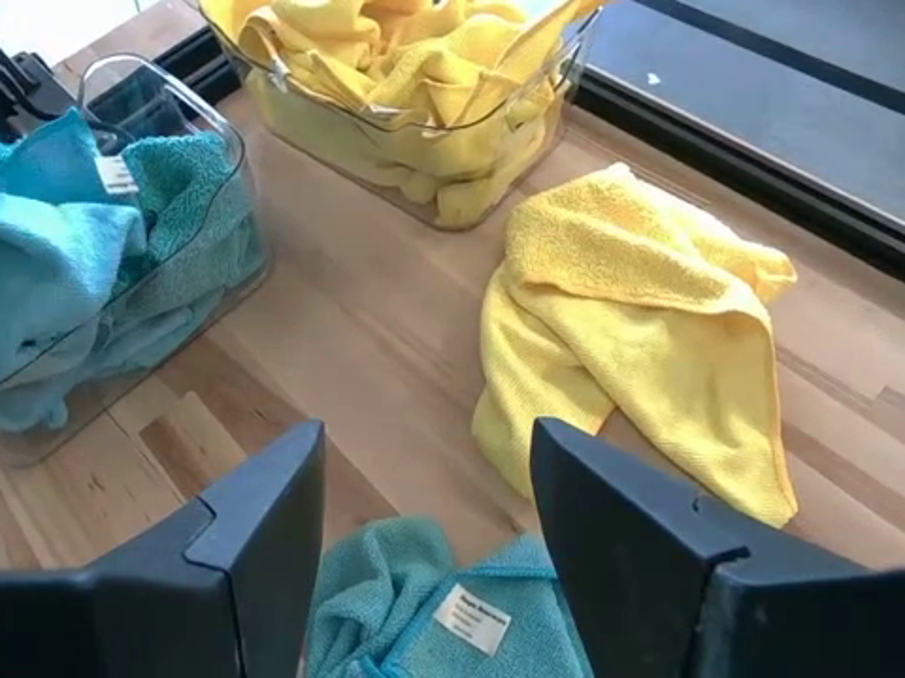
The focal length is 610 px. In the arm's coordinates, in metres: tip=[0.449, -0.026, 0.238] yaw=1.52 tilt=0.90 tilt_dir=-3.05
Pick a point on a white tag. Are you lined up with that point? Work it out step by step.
White tag: pixel (470, 618)
Going straight down, the gripper lands at: (480, 603)
Offset right in the picture ≈ -0.006 m
Offset up in the picture ≈ -0.006 m
Picture right, in the arm's axes = (cos(yaw), sin(yaw)) = (cos(1.52), sin(1.52)) = (0.051, 0.999)
Picture up, in the arm's axes = (-sin(yaw), cos(yaw)) = (-0.999, 0.051)
Move = offset right × picture right + offset up × picture up = -0.006 × (0.051, 0.999) + (-0.006) × (-0.999, 0.051) = (0.006, -0.006) m
New position = tip + move = (0.449, -0.026) + (0.006, -0.006) = (0.455, -0.032) m
Distance to move = √(0.006² + (-0.006)²) = 0.008 m
Lined up (within 0.02 m)? 0.008 < 0.02, so yes
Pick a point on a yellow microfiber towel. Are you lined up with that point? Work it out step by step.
Yellow microfiber towel: pixel (625, 319)
Going straight down, the gripper lands at: (480, 603)
Offset right in the picture ≈ 0.097 m
Offset up in the picture ≈ 0.156 m
Picture right, in the arm's axes = (cos(yaw), sin(yaw)) = (cos(1.52), sin(1.52)) = (0.051, 0.999)
Picture up, in the arm's axes = (-sin(yaw), cos(yaw)) = (-0.999, 0.051)
Move = offset right × picture right + offset up × picture up = 0.097 × (0.051, 0.999) + 0.156 × (-0.999, 0.051) = (-0.151, 0.105) m
New position = tip + move = (0.449, -0.026) + (-0.151, 0.105) = (0.298, 0.079) m
Distance to move = √((-0.151)² + 0.105²) = 0.184 m
Lined up (within 0.02 m)? 0.184 ≥ 0.02, so no
